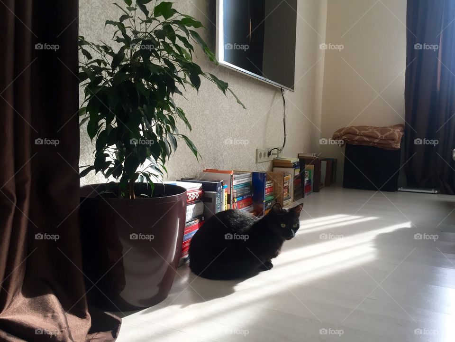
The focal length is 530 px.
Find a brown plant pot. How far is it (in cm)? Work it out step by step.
Pixel: (131, 245)
Endpoints: (113, 309), (144, 184)
Size in the image = sqrt((144 - 113)^2 + (309 - 184)^2) = 129 px
True size ≈ 33.6 cm
Depth = focal length * true size / size in the image = 530 * 33.6 / 129 = 138.0 cm
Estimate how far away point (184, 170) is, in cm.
201.5
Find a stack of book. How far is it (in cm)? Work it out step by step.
Pixel: (191, 213)
Endpoints: (186, 261), (193, 183)
Size in the image = sqrt((193 - 186)^2 + (261 - 183)^2) = 78 px
True size ≈ 26.9 cm
Depth = focal length * true size / size in the image = 530 * 26.9 / 78 = 182.8 cm
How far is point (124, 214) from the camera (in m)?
1.34
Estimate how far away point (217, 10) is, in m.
2.11
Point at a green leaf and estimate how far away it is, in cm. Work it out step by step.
Pixel: (203, 46)
Endpoints: (190, 30), (217, 63)
Size in the image = sqrt((217 - 190)^2 + (63 - 30)^2) = 43 px
True size ≈ 11.2 cm
Depth = focal length * true size / size in the image = 530 * 11.2 / 43 = 138.0 cm
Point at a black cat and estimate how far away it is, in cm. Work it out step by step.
Pixel: (241, 242)
Endpoints: (189, 262), (297, 220)
Size in the image = sqrt((297 - 189)^2 + (262 - 220)^2) = 116 px
True size ≈ 36.5 cm
Depth = focal length * true size / size in the image = 530 * 36.5 / 116 = 166.8 cm
